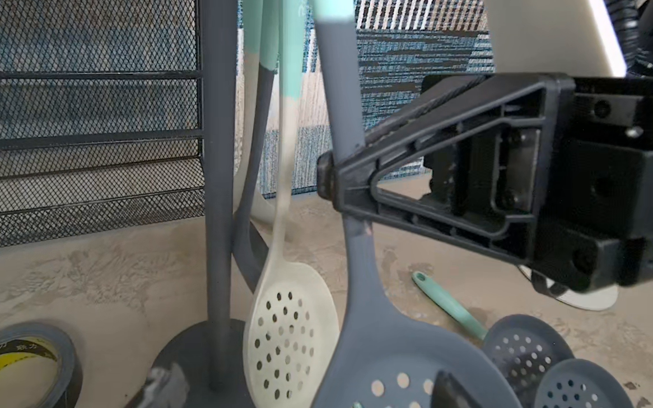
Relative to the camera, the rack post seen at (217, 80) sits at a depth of 197mm.
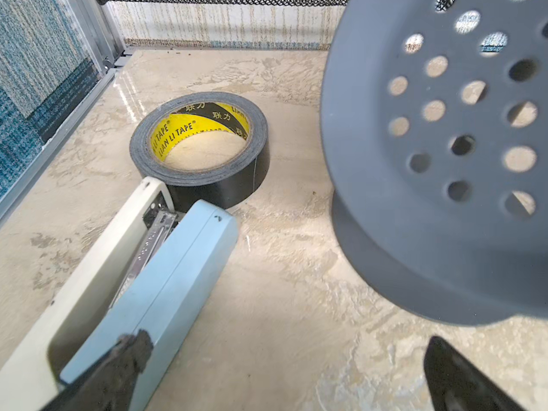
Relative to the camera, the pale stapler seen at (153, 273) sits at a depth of 156mm.
